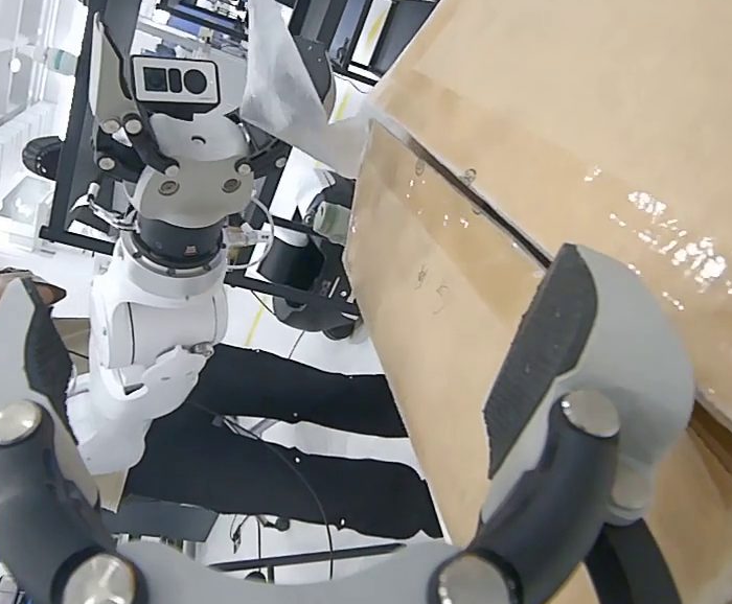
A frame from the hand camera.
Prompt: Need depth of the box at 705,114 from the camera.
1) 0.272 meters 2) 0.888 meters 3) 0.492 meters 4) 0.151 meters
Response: 4

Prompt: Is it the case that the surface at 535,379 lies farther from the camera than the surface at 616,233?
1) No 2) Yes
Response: 1

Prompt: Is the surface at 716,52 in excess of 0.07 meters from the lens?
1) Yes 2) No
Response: 1

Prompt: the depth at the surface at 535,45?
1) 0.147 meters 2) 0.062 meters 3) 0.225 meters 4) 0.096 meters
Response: 3

